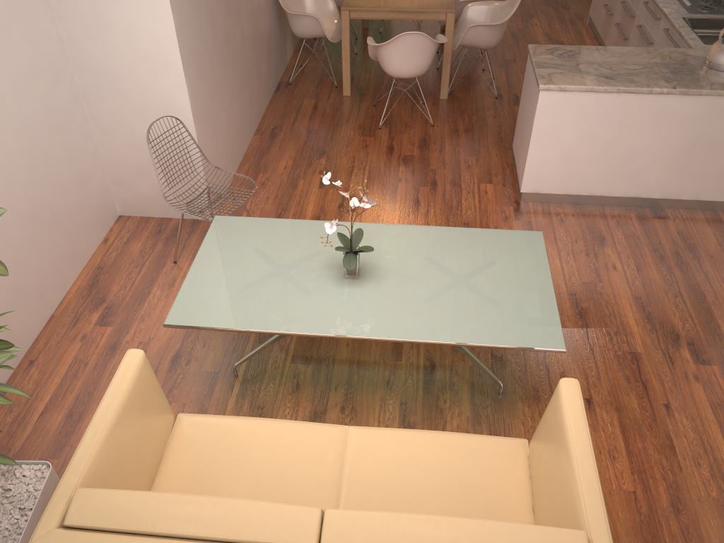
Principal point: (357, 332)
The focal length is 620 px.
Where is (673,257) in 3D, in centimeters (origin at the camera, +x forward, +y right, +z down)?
(421, 213, -51)

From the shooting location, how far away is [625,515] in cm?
282

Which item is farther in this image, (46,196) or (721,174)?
(721,174)

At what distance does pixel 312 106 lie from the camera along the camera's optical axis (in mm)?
5993

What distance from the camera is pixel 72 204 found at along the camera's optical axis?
400 cm

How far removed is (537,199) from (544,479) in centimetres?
291

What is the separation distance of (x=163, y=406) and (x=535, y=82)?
3346 mm

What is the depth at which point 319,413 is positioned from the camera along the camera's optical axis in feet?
10.7

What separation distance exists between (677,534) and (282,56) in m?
5.76

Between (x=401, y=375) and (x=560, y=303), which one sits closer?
(x=401, y=375)

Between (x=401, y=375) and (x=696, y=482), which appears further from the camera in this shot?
(x=401, y=375)

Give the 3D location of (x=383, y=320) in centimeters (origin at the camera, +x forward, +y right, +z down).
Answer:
(295, 12, -5)

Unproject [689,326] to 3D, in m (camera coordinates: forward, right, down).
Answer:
(3.72, 1.98, -0.03)

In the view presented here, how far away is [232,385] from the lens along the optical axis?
3.41 meters

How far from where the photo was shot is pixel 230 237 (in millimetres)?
3456

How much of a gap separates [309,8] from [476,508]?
5.64 meters

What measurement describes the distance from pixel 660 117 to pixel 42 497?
4256 mm

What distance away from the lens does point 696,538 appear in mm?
2739

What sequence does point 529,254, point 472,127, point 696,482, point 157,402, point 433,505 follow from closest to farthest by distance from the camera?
point 433,505 < point 157,402 < point 696,482 < point 529,254 < point 472,127

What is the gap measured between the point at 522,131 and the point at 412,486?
3.31m

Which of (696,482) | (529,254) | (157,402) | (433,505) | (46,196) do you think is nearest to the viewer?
(433,505)

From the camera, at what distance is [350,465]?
8.36 ft

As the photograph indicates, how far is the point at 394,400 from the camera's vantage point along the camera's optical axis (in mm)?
3324
